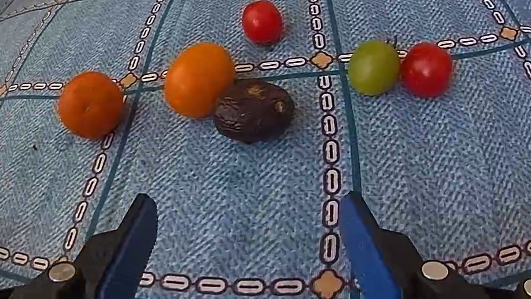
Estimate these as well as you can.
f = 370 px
[request] From the viewpoint of someone looking back toward the camera, is the big orange seen at [203, 71] left of the green tomato seen at [375, 63]?
[reply] No.
[request] Compared with the dark fruit seen at [252, 111], does the green tomato seen at [375, 63] have more room between it and the photo's bottom edge?
[reply] Yes.
[request] Compared with the spot now at the image centre, does the green tomato seen at [375, 63] slip out of the picture earlier or later when the camera turns left?
[reply] Earlier.
